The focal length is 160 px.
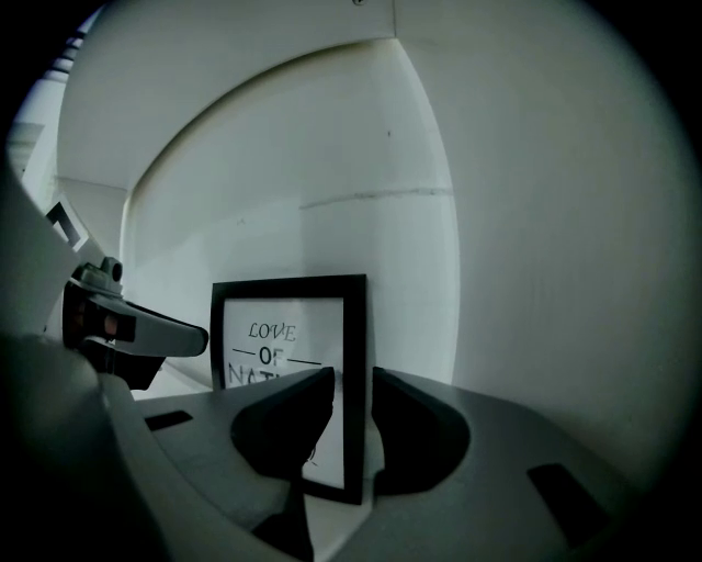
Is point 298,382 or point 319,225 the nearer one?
point 298,382

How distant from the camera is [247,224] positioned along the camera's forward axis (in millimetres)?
136

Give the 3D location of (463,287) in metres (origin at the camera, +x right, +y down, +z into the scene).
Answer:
(0.074, 0.001, 0.098)

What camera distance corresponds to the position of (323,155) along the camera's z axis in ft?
0.377

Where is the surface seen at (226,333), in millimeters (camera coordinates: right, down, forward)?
(-117, 44, 128)

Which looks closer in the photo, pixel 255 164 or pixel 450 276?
pixel 450 276

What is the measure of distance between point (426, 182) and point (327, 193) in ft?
0.239

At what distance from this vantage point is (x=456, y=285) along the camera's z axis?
0.100m

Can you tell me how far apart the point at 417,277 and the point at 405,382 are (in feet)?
0.214

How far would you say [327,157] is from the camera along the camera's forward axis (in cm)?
11.4

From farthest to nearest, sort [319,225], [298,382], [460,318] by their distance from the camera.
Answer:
[319,225], [460,318], [298,382]

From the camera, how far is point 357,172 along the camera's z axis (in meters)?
0.110

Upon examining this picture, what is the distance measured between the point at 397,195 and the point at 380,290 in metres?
0.068

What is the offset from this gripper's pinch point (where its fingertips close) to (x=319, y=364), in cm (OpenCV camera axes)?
(-2.0, 1.3, 2.1)

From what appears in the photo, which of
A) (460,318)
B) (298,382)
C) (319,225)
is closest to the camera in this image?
(298,382)

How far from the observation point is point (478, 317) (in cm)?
9.5

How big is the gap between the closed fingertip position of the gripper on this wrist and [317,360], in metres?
0.032

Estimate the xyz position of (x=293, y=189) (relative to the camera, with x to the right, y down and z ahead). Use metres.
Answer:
(-0.050, -0.080, 0.123)

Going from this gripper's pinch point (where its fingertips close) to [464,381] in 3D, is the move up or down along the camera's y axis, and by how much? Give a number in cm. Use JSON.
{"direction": "down", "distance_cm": 1.9}

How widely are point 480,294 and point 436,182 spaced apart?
3.25 inches

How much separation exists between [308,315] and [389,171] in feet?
0.402

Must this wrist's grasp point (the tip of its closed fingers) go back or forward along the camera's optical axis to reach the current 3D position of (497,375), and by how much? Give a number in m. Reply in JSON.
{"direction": "back", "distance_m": 0.034}

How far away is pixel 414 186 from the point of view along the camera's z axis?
0.102 meters

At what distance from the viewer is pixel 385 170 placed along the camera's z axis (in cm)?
10.5

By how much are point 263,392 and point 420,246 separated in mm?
121

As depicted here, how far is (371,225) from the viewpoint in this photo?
0.366 feet
